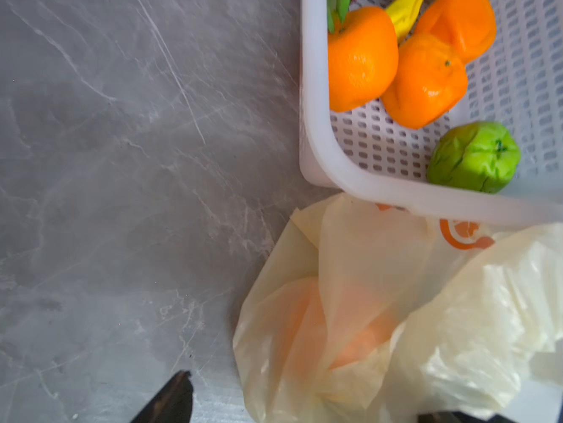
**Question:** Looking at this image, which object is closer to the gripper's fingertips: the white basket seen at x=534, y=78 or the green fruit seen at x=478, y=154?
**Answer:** the green fruit

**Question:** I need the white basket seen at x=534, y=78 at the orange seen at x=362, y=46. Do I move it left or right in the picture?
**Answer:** left

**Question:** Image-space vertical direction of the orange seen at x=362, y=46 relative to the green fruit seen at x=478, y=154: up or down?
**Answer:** up

